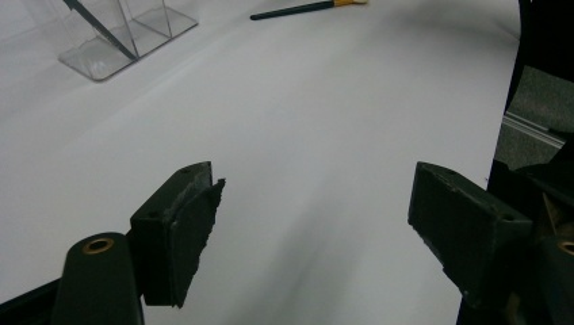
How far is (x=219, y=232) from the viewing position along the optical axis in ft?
0.607

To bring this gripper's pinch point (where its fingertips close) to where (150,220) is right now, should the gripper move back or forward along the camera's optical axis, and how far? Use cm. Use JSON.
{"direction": "back", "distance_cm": 4.8}

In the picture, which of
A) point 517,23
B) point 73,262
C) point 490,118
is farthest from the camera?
point 517,23

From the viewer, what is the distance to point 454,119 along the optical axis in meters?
0.266

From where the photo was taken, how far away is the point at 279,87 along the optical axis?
26.8 cm

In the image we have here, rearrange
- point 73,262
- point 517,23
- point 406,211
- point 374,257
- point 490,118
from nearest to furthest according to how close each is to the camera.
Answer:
point 73,262
point 374,257
point 406,211
point 490,118
point 517,23

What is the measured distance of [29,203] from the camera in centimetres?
18.4

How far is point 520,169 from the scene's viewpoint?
386 millimetres

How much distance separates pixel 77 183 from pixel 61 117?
6.8 centimetres

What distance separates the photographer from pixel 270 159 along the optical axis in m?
0.221

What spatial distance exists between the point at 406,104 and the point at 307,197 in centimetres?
14.0

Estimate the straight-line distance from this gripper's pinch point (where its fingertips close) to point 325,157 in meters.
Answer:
0.116

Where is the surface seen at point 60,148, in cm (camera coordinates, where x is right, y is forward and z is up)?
(-16.4, 21.0, 1.0)

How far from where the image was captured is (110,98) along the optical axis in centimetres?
24.2

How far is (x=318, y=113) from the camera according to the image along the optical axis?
254mm

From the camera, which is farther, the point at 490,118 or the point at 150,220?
the point at 490,118

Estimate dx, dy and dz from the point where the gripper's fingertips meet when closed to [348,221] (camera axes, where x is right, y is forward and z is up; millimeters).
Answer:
(32, 84, -32)

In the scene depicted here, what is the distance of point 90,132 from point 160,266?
19.9cm

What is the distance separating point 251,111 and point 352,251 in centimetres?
13.7

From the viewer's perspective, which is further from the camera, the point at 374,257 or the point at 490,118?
the point at 490,118

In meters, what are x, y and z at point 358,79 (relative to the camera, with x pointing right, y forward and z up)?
(0.069, 0.286, 0.081)

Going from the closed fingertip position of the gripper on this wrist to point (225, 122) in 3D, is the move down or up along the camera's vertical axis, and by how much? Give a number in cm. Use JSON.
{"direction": "up", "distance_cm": 4.0}

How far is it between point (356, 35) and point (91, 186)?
0.294m

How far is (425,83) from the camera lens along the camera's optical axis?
0.959 feet

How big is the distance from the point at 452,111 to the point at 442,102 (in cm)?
1.4

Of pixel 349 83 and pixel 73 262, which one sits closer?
pixel 73 262

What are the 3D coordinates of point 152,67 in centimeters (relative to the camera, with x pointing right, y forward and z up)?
(-12.4, 26.9, 8.8)
